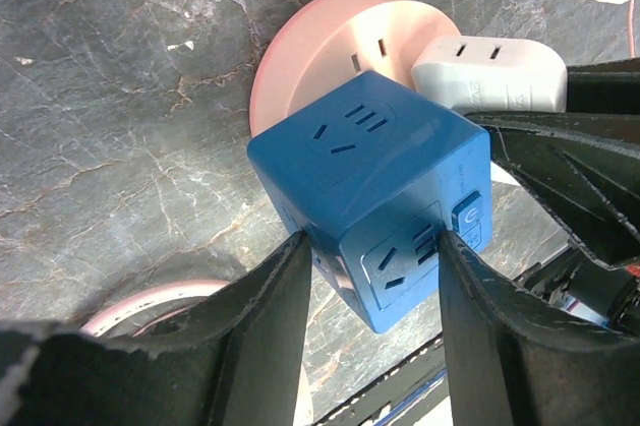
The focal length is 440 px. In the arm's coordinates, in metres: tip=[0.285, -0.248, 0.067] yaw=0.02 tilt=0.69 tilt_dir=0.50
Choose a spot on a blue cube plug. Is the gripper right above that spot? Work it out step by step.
Blue cube plug: pixel (371, 164)
Spot straight below the gripper: (371, 238)
Error right in the image ≈ -0.001 m
Error up in the image ≈ 0.031 m
Image right, in the arm's axes = (cos(yaw), sin(yaw)) = (cos(0.02), sin(0.02)) = (1.000, 0.020)
Image up, in the arm's axes = (-sin(yaw), cos(yaw)) = (-0.020, 1.000)
Move = error right × image right + error up × image up = -0.001 × (1.000, 0.020) + 0.031 × (-0.020, 1.000) = (-0.002, 0.031) m
Target = tip + move = (0.285, -0.248) + (-0.002, 0.031) = (0.283, -0.217) m
Length of the move = √((-0.002)² + 0.031²) = 0.031 m
Lined up (within 0.02 m)? 0.031 ≥ 0.02, so no
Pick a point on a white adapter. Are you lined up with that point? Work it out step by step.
White adapter: pixel (476, 74)
Spot straight below the gripper: (371, 238)
Error right in the image ≈ 0.049 m
Error up in the image ≈ 0.045 m
Image right, in the arm's axes = (cos(yaw), sin(yaw)) = (cos(0.02), sin(0.02)) = (1.000, 0.020)
Image up, in the arm's axes = (-sin(yaw), cos(yaw)) = (-0.020, 1.000)
Move = error right × image right + error up × image up = 0.049 × (1.000, 0.020) + 0.045 × (-0.020, 1.000) = (0.048, 0.046) m
Target = tip + move = (0.285, -0.248) + (0.048, 0.046) = (0.333, -0.202) m
Length of the move = √(0.048² + 0.046²) = 0.066 m
Lined up (within 0.02 m)? 0.066 ≥ 0.02, so no
